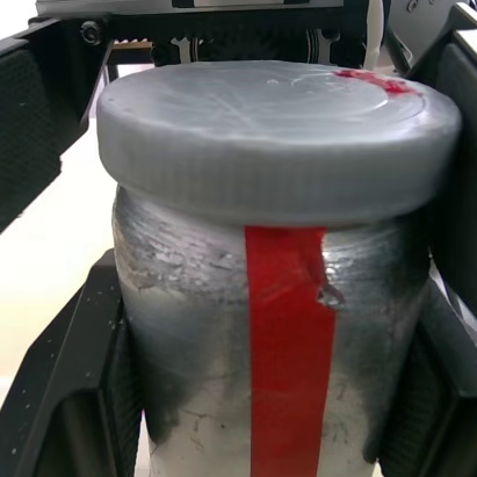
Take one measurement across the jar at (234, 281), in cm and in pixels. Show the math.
True size ≈ 4.2 cm
Edges: (120, 281), (426, 281)
Apparent size = 426 − 120 = 306 px
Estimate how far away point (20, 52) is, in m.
0.071
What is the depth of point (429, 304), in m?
0.068
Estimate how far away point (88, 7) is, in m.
0.099
